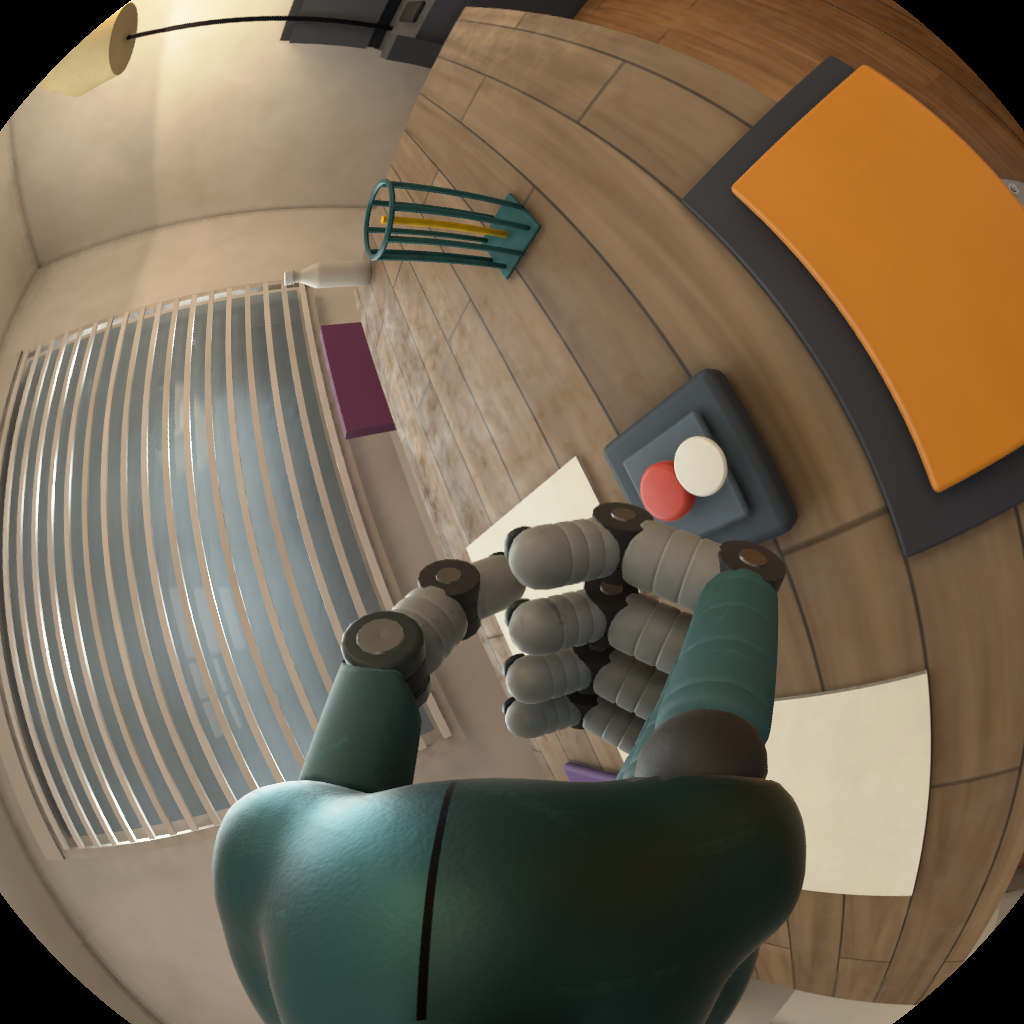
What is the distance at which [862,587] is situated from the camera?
0.16 m

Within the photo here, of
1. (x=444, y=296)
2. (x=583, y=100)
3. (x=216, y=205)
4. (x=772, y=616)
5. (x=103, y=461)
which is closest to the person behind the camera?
(x=772, y=616)

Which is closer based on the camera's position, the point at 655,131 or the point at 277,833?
the point at 277,833

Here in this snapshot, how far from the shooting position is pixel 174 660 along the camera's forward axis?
0.73 m

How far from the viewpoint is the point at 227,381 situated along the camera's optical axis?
3.540ft

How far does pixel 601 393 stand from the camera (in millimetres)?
298

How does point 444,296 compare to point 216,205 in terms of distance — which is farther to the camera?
point 216,205

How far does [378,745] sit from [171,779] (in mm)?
1265

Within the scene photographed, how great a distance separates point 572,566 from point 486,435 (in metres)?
0.38

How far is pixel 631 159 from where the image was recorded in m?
0.20

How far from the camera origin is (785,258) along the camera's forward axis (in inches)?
5.67

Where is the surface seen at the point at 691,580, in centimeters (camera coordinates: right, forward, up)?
(4.0, 7.8, -1.5)

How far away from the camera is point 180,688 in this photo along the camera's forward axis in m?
0.71

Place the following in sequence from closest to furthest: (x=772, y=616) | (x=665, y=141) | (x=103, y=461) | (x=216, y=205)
(x=772, y=616)
(x=665, y=141)
(x=103, y=461)
(x=216, y=205)

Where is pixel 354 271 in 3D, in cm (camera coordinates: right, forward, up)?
(-31.6, 62.2, 48.2)

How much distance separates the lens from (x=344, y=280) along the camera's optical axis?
0.62 metres

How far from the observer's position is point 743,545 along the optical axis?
0.262 feet

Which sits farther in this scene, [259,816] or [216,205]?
[216,205]

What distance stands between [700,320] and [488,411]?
0.27 meters

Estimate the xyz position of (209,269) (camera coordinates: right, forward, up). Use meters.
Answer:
(-1.615, 1.308, 1.295)

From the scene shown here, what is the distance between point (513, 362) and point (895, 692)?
0.43 meters

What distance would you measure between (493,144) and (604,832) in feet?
1.70

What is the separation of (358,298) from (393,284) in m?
0.24
